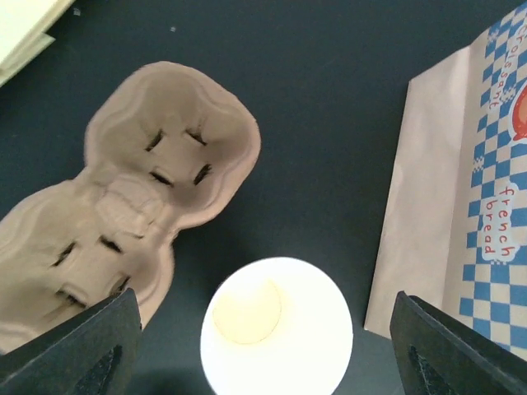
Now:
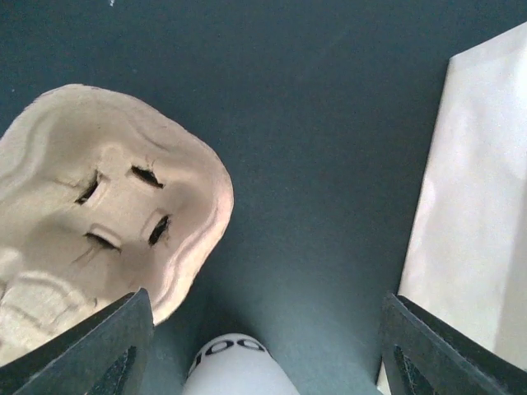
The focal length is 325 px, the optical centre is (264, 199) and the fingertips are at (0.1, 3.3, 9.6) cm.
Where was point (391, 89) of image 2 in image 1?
[368, 100]
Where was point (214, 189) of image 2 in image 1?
[249, 131]
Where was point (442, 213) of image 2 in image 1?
[408, 185]
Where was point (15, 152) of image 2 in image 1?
[125, 98]
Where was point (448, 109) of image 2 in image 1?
[408, 114]
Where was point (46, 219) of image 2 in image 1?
[127, 156]
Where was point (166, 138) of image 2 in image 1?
[220, 98]
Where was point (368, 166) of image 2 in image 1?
[352, 153]
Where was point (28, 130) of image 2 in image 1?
[134, 85]
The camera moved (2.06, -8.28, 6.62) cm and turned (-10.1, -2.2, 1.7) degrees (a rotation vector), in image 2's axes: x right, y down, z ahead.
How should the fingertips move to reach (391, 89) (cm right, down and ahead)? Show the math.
Same point in image 1: (368, 100)
Lens distortion: small
With the camera's turn undone = (368, 100) rotated by (10.1, 2.2, -1.7) degrees = (386, 28)
Parallax in y = 28 - 89 = -61 px
Pixels from centre = 28 - 199 = -171 px
Depth = (focal length * move down - pixels from centre * move ahead) / parallax = (325 * (-8.28) - (-171) * 6.62) / (-61) = (-2691 - (-1132.02)) / (-61) = -1558.98 / (-61) = 25.6 cm
Right of the camera ~ 10.1 cm
Down from the camera ~ -8.8 cm
From the fingertips = (right, down, depth) - fingertips = (10.1, -8.8, 25.6) - (0.1, 3.3, 9.6) = (10.0, -12.1, 16.0) cm
Between the fingers? no
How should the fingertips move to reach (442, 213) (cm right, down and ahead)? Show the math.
Same point in image 1: (408, 185)
Lens distortion: small
With the camera's turn undone = (408, 185) rotated by (10.1, 2.2, -1.7) degrees = (426, 121)
Parallax in y = 121 - 213 = -92 px
Pixels from centre = 121 - 199 = -78 px
Depth = (focal length * move down - pixels from centre * move ahead) / parallax = (325 * (-8.28) - (-78) * 6.62) / (-92) = (-2691 - (-516.36)) / (-92) = -2174.64 / (-92) = 23.6 cm
Right of the camera ~ 13.1 cm
Down from the camera ~ 1.0 cm
From the fingertips = (right, down, depth) - fingertips = (13.1, 1.0, 23.6) - (0.1, 3.3, 9.6) = (13.0, -2.3, 14.0) cm
Between the fingers? no
